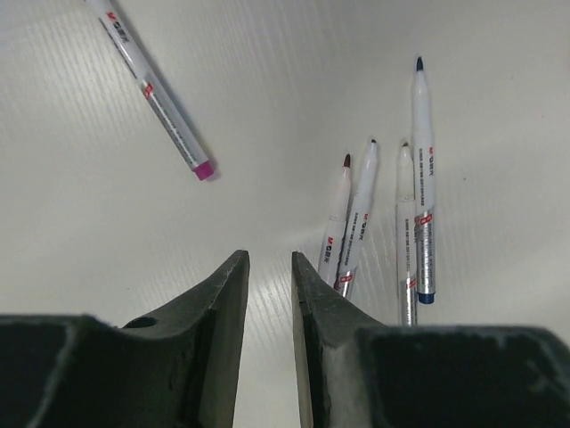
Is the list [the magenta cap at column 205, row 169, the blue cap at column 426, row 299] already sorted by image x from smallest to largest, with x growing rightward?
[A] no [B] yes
[B] yes
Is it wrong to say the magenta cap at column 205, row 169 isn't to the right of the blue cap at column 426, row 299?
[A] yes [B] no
[B] no
